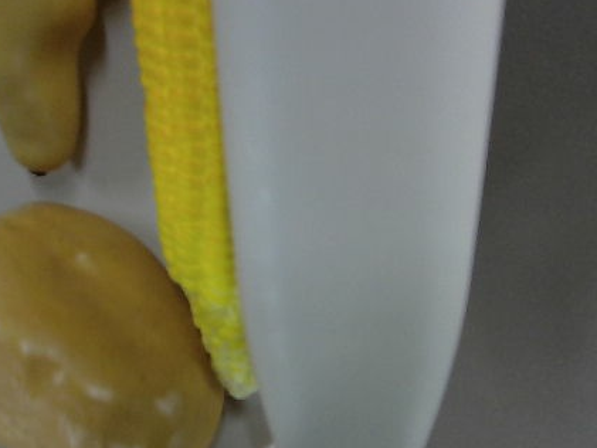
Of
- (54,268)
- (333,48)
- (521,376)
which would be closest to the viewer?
(333,48)

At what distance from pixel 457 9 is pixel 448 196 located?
2.7 centimetres

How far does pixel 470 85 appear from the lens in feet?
0.320

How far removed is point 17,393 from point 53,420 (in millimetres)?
11

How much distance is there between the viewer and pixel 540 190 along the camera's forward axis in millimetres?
165

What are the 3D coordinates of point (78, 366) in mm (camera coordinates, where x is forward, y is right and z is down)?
(150, -51, 33)

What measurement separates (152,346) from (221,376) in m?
0.018

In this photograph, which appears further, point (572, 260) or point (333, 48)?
point (572, 260)

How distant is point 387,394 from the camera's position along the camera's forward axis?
110mm

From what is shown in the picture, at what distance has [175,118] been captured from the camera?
0.111 m

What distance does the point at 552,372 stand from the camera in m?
0.180

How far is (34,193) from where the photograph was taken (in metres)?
0.196

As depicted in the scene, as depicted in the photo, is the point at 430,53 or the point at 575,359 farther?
the point at 575,359

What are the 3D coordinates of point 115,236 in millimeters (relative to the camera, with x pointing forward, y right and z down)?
(173, -49, 3)

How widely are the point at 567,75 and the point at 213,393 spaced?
115 millimetres

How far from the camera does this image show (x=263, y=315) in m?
0.108

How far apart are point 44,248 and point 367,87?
104mm

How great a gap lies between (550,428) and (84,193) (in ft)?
0.491

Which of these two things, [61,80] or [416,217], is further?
[61,80]

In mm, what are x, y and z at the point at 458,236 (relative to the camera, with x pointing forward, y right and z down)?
(106, 26, 2)

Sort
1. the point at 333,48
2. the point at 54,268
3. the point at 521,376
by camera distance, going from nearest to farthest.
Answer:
the point at 333,48, the point at 54,268, the point at 521,376

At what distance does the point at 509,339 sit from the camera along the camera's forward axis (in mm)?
180

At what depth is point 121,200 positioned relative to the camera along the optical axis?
0.190 m
